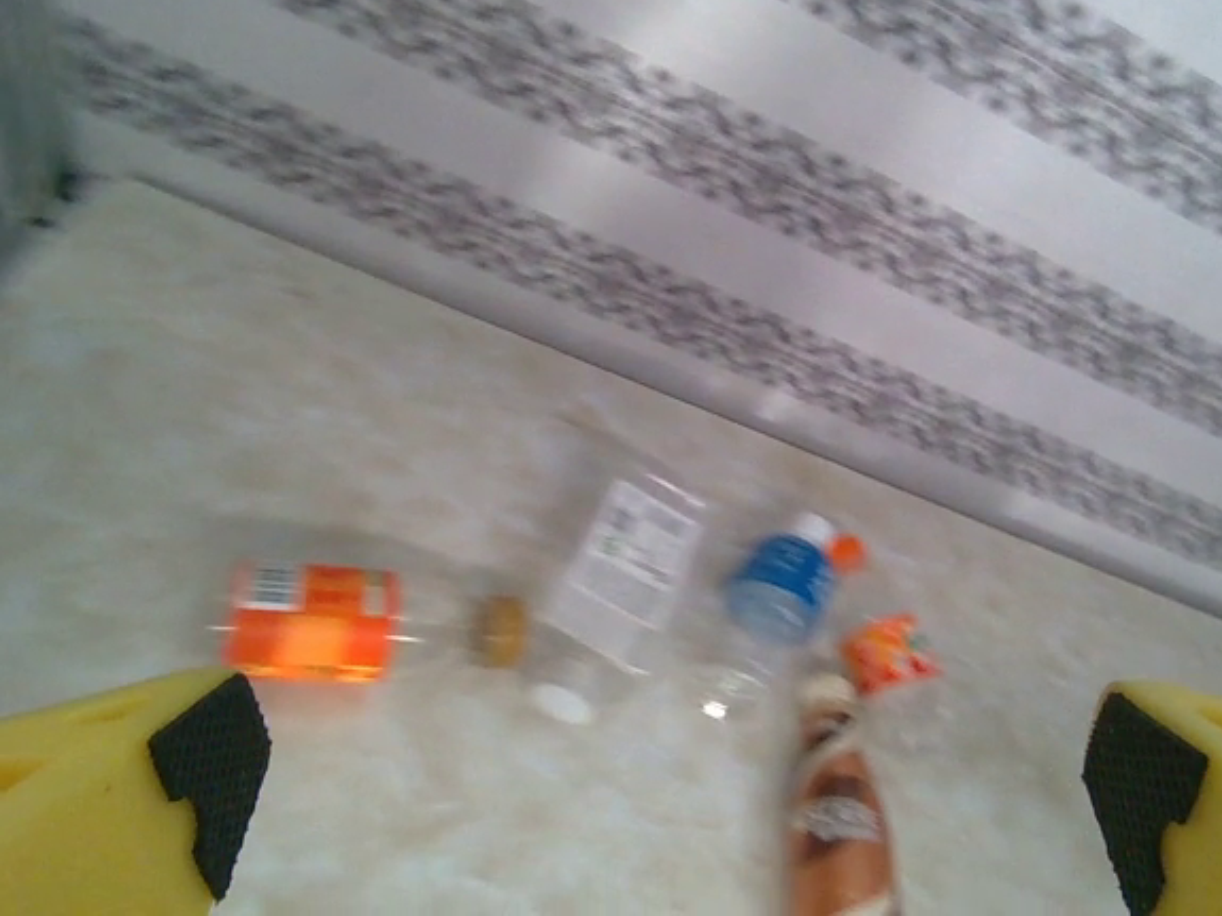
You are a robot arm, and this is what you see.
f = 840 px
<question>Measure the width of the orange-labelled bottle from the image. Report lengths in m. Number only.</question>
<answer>0.078</answer>
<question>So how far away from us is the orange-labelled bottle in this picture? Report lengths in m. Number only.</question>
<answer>0.403</answer>
